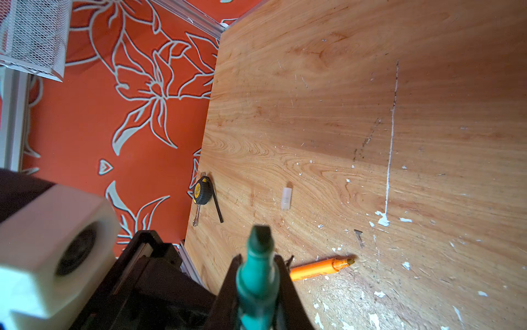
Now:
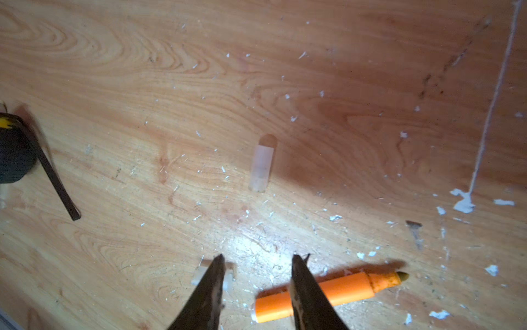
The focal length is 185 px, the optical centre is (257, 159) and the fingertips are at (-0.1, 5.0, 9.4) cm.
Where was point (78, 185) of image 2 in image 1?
[223, 206]
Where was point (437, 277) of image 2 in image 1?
[375, 267]
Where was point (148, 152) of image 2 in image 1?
[247, 191]
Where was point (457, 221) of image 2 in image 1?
[381, 231]
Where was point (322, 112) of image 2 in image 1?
[311, 170]
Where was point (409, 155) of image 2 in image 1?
[351, 191]
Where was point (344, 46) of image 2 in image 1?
[318, 138]
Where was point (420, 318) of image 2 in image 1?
[369, 295]
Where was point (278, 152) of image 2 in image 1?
[294, 190]
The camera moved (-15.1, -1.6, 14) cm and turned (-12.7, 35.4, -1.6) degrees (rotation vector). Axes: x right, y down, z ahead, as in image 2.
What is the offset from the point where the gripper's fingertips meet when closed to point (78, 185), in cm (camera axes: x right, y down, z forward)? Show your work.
In image 1: (223, 206)
Lens distortion: small, but non-square pixels can throw off triangulation
Estimated depth: about 22.0 cm
Right of the camera: about -21.4 cm
Down from the camera: about 2.9 cm
From the fingertips = (right, down, depth) - fingertips = (-21.4, 2.9, 22.0) - (-0.1, 5.0, 9.4) = (-21.3, -2.1, 12.6) cm
Would the fingertips close on that exact spot? no
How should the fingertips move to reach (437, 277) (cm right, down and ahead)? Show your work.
In image 1: (375, 267)
Lens distortion: small
Corrected for the turn = (375, 267) rotated by (12.7, -35.4, 1.6) degrees = (242, 207)
Parallax in x = 242 - 437 = -195 px
Pixels from centre = 242 - 257 = -15 px
Depth = (focal length * move right - pixels from centre * move ahead) / parallax = (185 * (-15.1) - (-15) * 14) / (-195) = (-2793.5 - (-210)) / (-195) = -2583.5 / (-195) = 13.2 cm
Right of the camera: about 12.9 cm
Down from the camera: about 7.9 cm
From the fingertips = (right, down, depth) - fingertips = (12.9, 7.9, 13.2) - (-0.1, 5.0, 9.4) = (13.0, 2.9, 3.8) cm
Would the fingertips close on that exact spot? no
